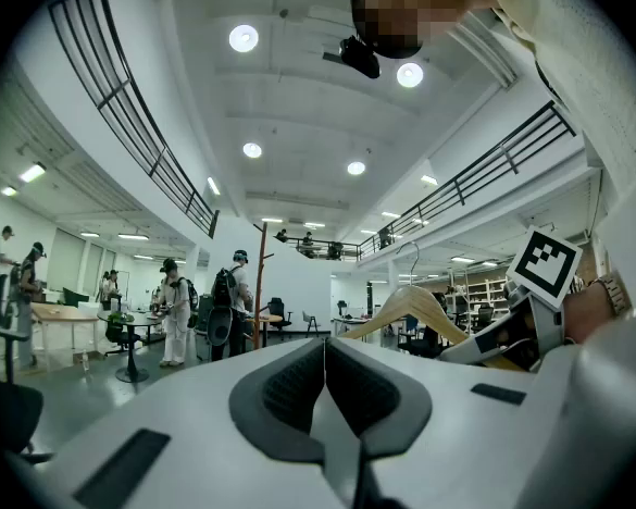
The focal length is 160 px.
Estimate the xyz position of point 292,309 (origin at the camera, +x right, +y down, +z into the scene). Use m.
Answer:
(-0.841, 1.828, 5.283)

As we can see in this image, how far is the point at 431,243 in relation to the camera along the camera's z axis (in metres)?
4.111

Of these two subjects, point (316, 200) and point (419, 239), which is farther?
point (316, 200)

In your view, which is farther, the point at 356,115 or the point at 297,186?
the point at 297,186

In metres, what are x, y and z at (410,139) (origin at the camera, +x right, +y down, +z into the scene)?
(2.691, -3.435, 3.918)

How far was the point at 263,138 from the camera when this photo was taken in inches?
176.13

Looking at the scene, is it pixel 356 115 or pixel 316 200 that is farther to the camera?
pixel 316 200

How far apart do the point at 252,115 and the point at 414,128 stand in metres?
4.572

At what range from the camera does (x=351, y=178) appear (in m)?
5.732

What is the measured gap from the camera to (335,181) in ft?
19.409

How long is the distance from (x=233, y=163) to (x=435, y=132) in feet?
21.879

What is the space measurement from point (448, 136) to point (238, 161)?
22.210ft

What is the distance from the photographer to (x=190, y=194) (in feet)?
12.200

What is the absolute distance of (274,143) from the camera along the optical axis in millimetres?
4622

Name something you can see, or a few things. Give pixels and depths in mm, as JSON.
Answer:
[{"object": "coat stand", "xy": [259, 286], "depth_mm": 1229}]

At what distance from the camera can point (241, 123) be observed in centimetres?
396.0

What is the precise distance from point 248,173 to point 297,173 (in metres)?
1.916

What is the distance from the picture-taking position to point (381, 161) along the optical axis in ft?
15.936
